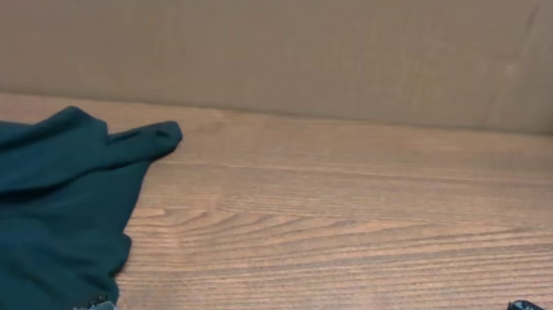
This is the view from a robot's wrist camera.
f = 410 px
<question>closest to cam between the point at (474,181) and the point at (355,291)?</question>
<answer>point at (355,291)</answer>
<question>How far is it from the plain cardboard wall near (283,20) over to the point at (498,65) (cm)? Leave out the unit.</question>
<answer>31.7</answer>
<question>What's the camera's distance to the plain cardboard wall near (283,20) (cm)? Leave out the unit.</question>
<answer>54.4</answer>
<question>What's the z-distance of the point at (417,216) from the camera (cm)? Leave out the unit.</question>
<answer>41.5</answer>
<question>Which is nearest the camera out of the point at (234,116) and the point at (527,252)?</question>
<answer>point at (527,252)</answer>
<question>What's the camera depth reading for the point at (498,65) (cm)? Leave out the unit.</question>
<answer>57.2</answer>
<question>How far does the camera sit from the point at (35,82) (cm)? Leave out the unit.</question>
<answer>60.4</answer>
